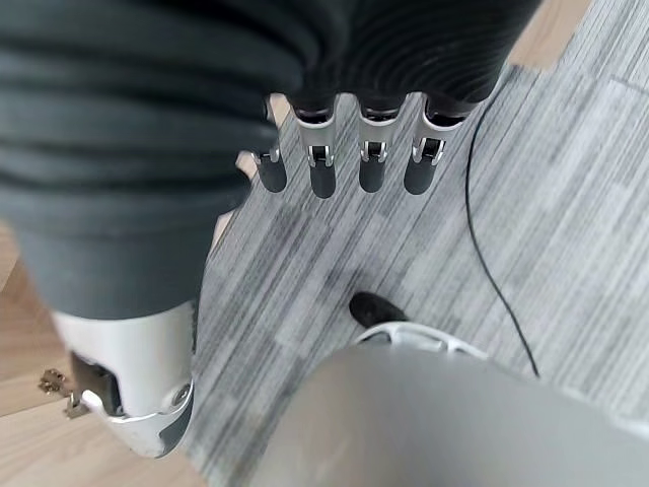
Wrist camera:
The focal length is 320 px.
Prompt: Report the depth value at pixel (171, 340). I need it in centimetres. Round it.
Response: 8 centimetres or so.

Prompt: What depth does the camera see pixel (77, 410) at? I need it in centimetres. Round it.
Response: I'd estimate 51 centimetres.

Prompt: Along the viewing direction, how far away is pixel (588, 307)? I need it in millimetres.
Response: Close to 543 millimetres.

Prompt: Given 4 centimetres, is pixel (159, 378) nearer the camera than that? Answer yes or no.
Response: no

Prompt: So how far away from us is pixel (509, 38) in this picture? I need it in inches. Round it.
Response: I'd say 3 inches.

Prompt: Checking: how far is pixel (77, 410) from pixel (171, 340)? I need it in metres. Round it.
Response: Around 0.60 metres.

